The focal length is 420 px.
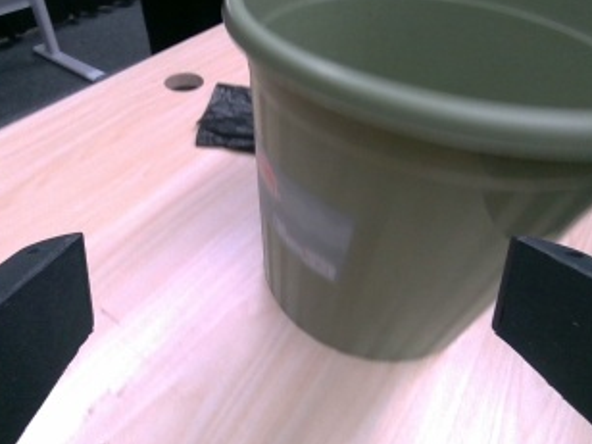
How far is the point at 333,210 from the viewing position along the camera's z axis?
19.3cm

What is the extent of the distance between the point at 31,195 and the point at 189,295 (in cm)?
18.9

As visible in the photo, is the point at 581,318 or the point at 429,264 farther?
the point at 429,264

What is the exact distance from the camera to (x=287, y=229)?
0.23 metres

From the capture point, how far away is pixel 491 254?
192 millimetres

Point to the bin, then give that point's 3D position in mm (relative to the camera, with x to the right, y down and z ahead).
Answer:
(423, 179), at (47, -16, 160)

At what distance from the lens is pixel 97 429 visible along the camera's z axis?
0.23 m

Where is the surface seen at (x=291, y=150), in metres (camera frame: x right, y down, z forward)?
(-0.003, -0.032, 0.188)

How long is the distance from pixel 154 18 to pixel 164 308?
1536mm

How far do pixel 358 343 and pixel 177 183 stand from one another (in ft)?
0.73

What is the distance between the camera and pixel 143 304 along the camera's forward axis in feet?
0.96

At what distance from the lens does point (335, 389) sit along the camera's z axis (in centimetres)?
26.6

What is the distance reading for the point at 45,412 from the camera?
236 mm

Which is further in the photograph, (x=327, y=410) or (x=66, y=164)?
(x=66, y=164)

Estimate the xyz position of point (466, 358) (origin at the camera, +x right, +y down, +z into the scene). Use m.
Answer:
(0.113, 0.091, 0.291)

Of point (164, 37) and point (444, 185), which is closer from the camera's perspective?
point (444, 185)

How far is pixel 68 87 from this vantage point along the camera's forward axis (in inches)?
66.89

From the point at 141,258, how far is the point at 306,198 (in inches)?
7.10
